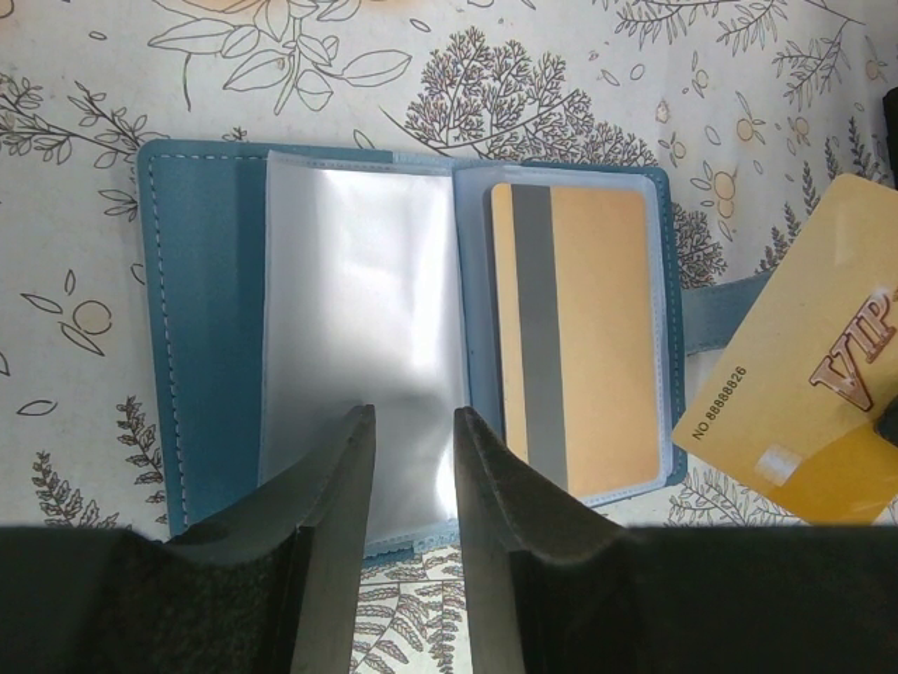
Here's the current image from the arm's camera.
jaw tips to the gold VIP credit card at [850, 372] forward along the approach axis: 1.2 centimeters
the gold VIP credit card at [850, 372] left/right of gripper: right
